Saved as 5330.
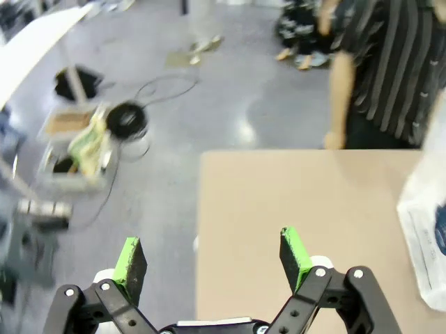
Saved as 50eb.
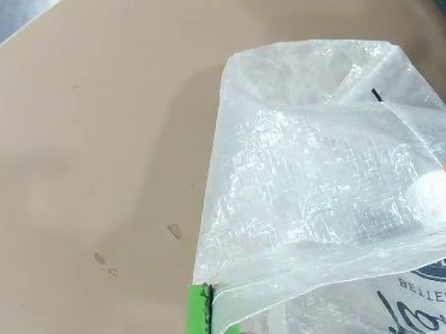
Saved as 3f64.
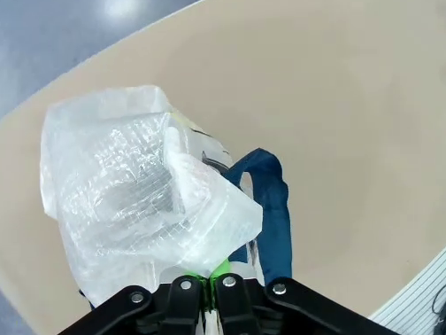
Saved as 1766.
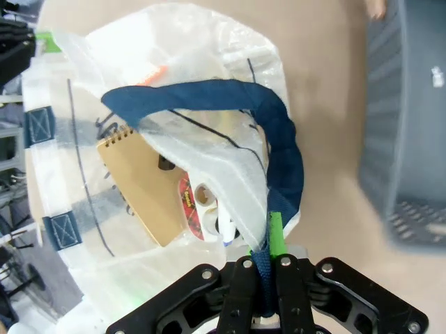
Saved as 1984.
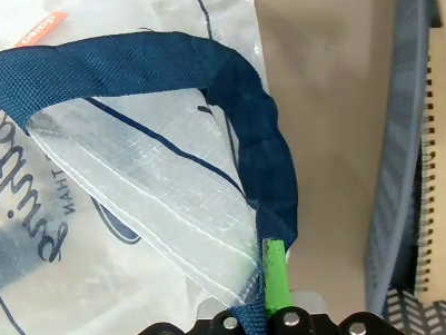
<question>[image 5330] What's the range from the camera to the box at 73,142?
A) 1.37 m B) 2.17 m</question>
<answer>A) 1.37 m</answer>
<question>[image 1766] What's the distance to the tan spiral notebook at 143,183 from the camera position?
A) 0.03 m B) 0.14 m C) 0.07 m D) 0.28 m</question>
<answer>D) 0.28 m</answer>
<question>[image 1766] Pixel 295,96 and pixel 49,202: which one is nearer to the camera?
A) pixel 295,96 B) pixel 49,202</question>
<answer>B) pixel 49,202</answer>
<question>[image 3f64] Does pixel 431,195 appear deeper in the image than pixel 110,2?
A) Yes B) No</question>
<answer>B) No</answer>
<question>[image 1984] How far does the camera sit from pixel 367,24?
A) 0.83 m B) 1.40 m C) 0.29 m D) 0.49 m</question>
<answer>C) 0.29 m</answer>
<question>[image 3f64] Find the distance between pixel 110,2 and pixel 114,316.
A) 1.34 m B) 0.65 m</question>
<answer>A) 1.34 m</answer>
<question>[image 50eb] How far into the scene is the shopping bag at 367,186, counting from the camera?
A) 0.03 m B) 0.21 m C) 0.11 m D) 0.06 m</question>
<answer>B) 0.21 m</answer>
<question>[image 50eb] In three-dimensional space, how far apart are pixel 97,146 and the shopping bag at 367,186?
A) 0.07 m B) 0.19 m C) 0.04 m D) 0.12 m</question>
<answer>B) 0.19 m</answer>
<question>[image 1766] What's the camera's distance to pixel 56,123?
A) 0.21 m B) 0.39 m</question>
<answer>A) 0.21 m</answer>
